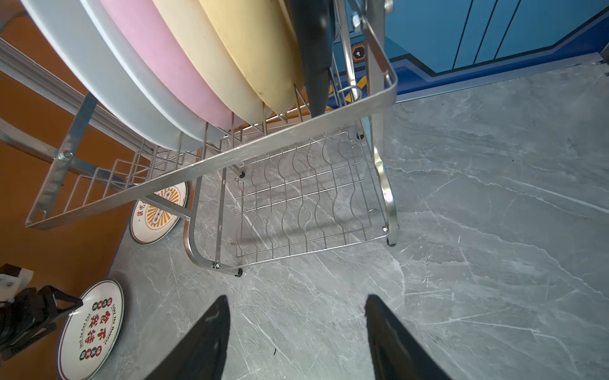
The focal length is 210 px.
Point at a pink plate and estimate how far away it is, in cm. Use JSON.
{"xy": [136, 16], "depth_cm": 9.4}
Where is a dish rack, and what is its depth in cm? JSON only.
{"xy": [309, 187], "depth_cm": 48.0}
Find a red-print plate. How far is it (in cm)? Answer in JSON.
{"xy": [92, 327], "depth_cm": 52.2}
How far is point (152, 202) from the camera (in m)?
0.303
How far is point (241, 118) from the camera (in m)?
0.152
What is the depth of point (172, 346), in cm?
43.6
